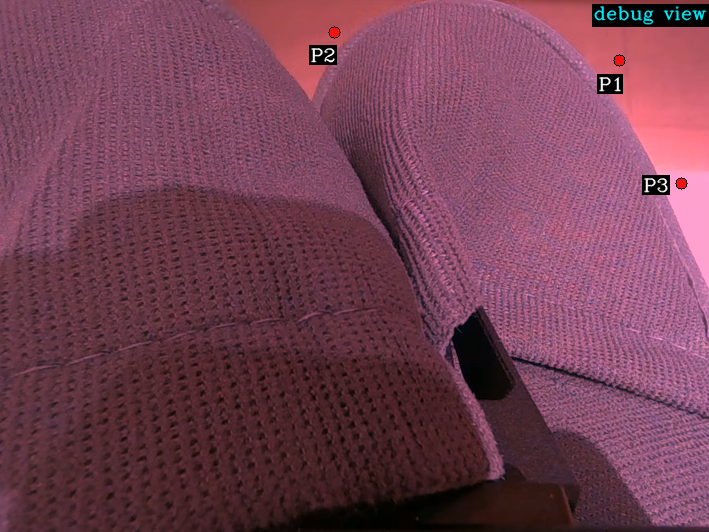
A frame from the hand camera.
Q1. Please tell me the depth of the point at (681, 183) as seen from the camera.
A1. ~64.5 centimetres

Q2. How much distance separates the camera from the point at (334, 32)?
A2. ~65.0 centimetres

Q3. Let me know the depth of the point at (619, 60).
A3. ~66.0 centimetres

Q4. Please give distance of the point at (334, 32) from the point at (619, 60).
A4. ~39.9 centimetres

